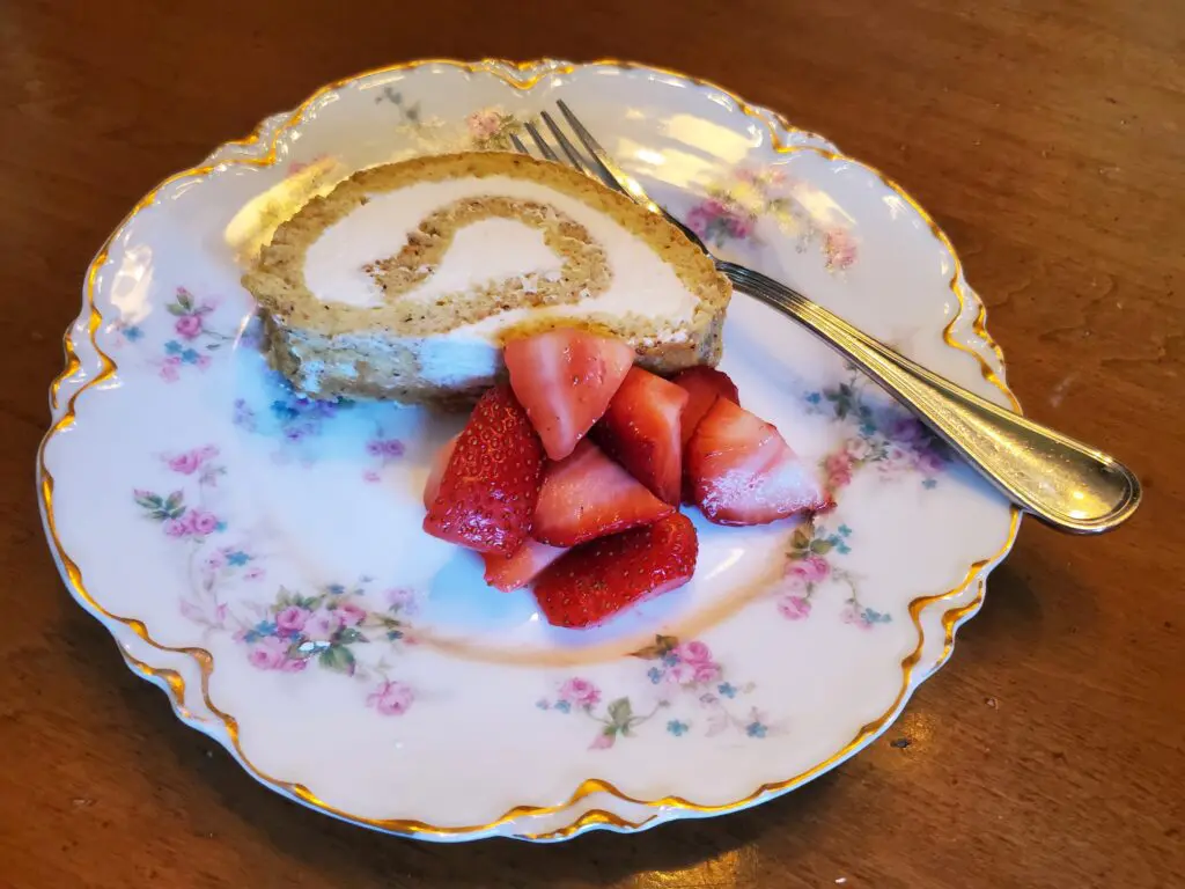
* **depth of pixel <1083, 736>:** 287 millimetres
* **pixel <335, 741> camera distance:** 264 millimetres
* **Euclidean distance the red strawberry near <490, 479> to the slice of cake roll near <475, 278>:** 56 millimetres
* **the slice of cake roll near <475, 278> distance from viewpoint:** 321 millimetres
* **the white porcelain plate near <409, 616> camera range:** 290 millimetres
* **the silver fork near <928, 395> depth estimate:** 311 millimetres
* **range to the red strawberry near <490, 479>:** 291 millimetres
